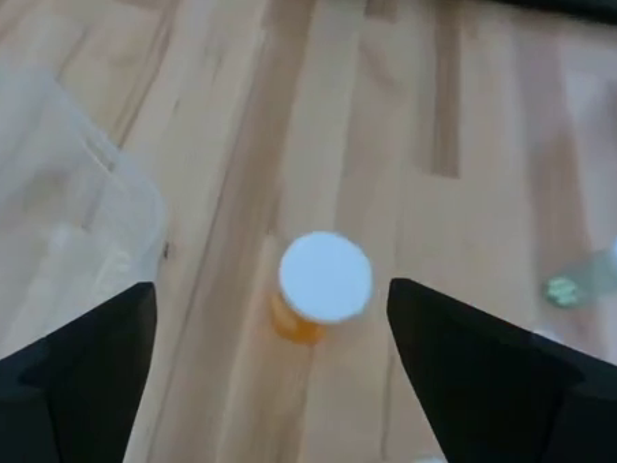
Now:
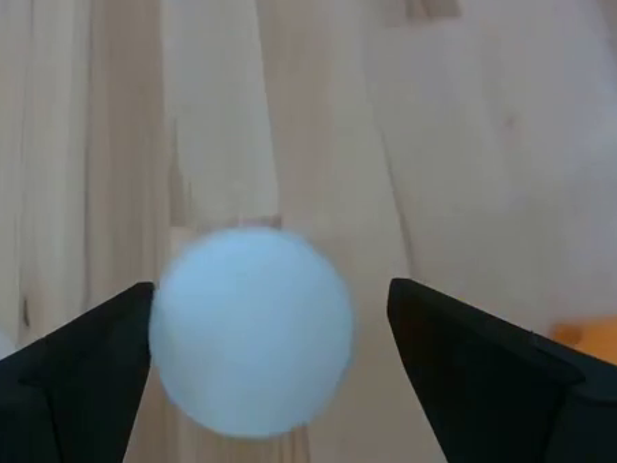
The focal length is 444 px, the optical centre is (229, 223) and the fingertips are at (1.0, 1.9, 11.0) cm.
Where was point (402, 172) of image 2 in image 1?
[402, 249]
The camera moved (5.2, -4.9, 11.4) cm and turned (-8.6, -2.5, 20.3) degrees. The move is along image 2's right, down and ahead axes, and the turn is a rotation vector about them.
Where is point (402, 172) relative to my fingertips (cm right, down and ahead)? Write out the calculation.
Same point in image 1: (402, 249)
Lens distortion: small
Corrected for the turn = (402, 249) rotated by (8.6, 2.5, -20.3) degrees = (413, 116)
Shift in y = 116 - 172 = -56 px
Pixels from centre = 116 - 223 = -107 px
Depth = (focal length * move down - pixels from centre * move ahead) / shift = (444 * (-4.9) - (-107) * 11.4) / (-56) = (-2175.6 - (-1219.8)) / (-56) = -955.8 / (-56) = 17.1 cm
Right of the camera = (x - centre x) * depth / focal length = (402 - 229) * 17.1 / 444 = 6.7 cm
Down from the camera = (y - centre y) * depth / focal length = (172 - 223) * 17.1 / 444 = -2.0 cm
From the fingertips = (right, down, depth) - fingertips = (6.7, -2.0, 17.1) - (1.0, 1.9, 11.0) = (5.7, -3.9, 6.1) cm
Between the fingers? no
